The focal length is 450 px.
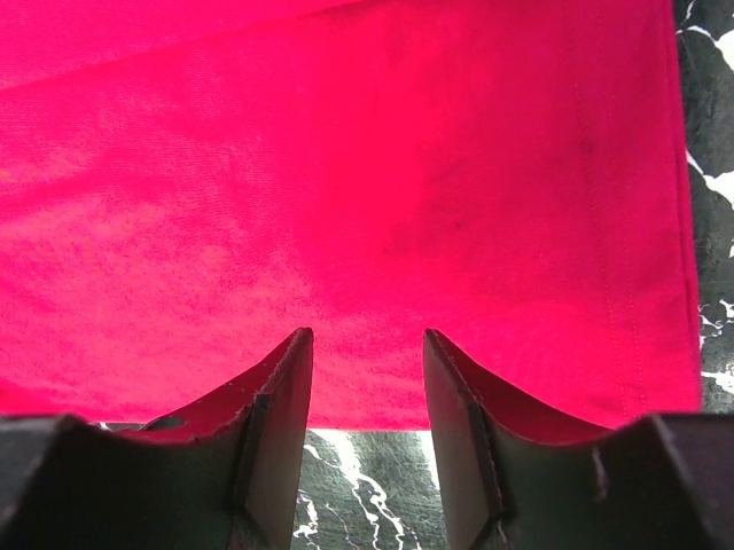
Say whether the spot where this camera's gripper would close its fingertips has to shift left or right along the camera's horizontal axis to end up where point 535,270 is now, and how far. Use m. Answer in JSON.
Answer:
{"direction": "right", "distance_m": 0.056}

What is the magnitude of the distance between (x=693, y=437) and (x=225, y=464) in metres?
0.055

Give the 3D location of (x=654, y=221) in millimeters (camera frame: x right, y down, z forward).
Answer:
(82, -17, 129)

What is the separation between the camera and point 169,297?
0.203 metres

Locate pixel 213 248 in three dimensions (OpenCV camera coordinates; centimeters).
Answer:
(-6.4, -1.3, 18.1)

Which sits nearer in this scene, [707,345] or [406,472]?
[707,345]

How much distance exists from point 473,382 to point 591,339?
8.0cm

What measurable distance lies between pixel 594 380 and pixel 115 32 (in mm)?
204

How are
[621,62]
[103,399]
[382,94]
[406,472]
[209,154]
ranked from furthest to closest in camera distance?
[103,399] > [406,472] > [209,154] > [382,94] > [621,62]

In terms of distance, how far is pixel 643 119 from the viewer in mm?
117

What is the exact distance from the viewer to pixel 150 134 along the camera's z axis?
16.1 cm

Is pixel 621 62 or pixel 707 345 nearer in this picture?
pixel 621 62

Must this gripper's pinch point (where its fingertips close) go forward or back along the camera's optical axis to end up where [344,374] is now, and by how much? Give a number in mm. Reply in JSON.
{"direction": "forward", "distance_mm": 49}

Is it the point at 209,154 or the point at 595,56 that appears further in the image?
the point at 209,154

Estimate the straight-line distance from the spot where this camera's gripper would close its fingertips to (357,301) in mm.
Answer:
28

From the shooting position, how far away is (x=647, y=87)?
0.113m

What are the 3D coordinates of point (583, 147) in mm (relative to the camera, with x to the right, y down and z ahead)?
(59, -37, 124)

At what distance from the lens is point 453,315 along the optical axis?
166 mm

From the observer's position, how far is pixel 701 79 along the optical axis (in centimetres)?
10.9

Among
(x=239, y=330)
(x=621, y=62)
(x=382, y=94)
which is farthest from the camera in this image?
(x=239, y=330)

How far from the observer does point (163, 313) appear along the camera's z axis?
0.690ft

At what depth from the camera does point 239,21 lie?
0.434 ft

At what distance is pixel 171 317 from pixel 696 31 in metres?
0.215

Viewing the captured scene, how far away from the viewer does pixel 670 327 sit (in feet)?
0.472

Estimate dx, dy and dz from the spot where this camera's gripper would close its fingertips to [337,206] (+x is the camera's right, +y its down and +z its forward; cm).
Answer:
(-1.0, -4.5, 0.6)

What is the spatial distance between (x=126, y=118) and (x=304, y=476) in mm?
199

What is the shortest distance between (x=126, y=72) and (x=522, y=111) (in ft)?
0.428
